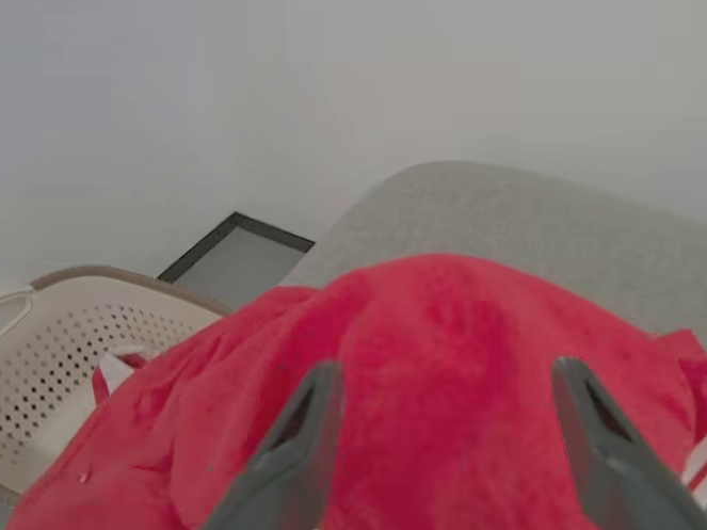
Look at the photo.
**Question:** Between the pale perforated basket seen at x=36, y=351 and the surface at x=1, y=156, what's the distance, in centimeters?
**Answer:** About 20.6 cm apart.

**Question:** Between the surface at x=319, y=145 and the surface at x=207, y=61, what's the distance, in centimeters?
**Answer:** About 16.7 cm apart.

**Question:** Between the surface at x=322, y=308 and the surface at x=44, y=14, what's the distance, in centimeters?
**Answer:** About 46.8 cm apart.

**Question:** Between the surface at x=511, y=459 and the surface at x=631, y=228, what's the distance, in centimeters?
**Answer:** About 27.1 cm apart.

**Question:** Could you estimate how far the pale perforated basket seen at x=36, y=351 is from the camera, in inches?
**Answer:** About 24.1 in from the camera.

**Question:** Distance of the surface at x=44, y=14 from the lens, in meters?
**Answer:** About 0.521 m from the camera.

